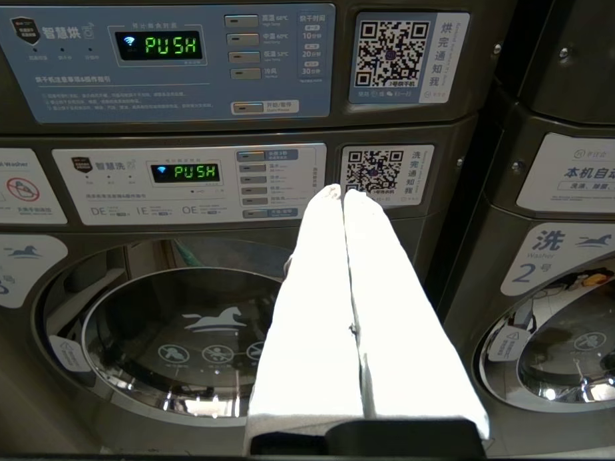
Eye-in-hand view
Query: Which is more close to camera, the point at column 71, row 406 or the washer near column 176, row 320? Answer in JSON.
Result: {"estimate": "washer near column 176, row 320"}
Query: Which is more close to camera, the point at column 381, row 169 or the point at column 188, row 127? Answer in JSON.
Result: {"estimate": "point at column 188, row 127"}
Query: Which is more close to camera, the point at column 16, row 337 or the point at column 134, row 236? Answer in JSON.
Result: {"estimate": "point at column 134, row 236"}
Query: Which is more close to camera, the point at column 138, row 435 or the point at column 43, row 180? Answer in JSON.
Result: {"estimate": "point at column 43, row 180"}
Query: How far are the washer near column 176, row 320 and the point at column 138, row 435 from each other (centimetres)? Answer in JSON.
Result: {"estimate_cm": 48}
